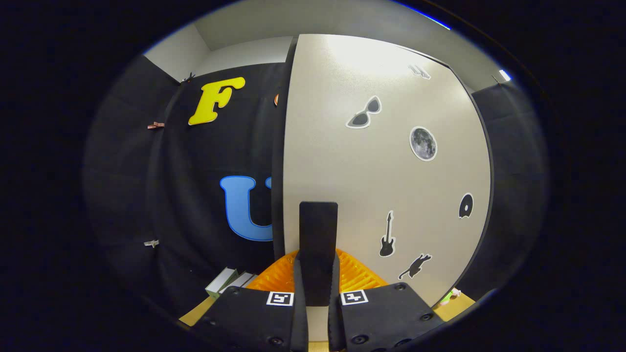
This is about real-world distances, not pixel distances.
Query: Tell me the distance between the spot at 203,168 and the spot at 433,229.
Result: 724 mm
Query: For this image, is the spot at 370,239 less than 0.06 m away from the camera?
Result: No
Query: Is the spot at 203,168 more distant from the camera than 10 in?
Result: Yes
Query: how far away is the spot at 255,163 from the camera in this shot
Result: 555 mm
